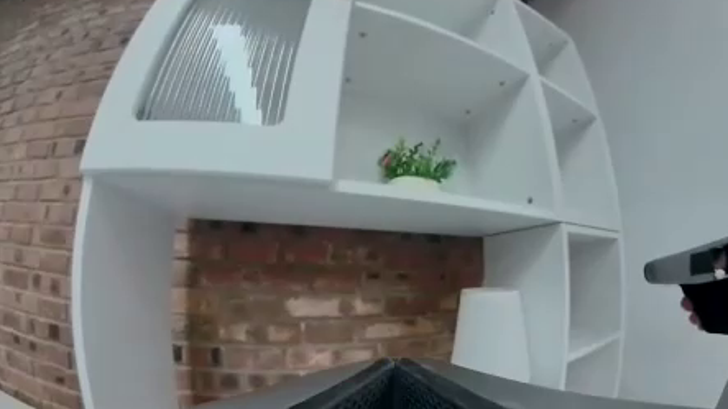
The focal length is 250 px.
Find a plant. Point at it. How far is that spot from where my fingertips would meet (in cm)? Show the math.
Where the fingertips would meet: pixel (404, 349), depth: about 11.0 cm
Plant: pixel (418, 163), depth: about 47.9 cm
Ahead = object depth - fingertip depth = 47.9 - 11.0 = 36.9 cm
Right of the fingertips: about 5.3 cm
Down from the fingertips: about -19.6 cm
Total distance = sqrt(ahead^2 + right^2 + down^2) = sqrt(36.9^2 + 5.3^2 + (-19.6)^2) = 42.1 cm
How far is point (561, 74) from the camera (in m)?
0.617
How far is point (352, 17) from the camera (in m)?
0.330
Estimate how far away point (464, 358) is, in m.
0.410
